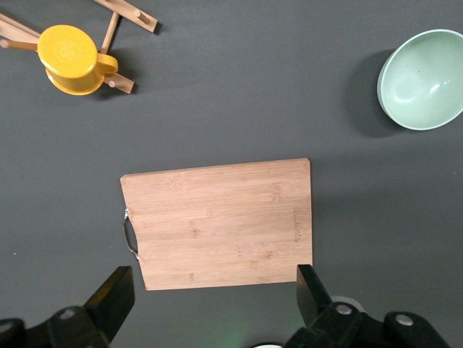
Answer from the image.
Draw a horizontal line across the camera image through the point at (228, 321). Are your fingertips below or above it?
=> above
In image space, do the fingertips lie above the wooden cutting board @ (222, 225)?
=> no
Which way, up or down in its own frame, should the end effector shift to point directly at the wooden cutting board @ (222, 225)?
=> down
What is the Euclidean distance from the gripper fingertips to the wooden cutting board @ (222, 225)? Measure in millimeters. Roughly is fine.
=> 349
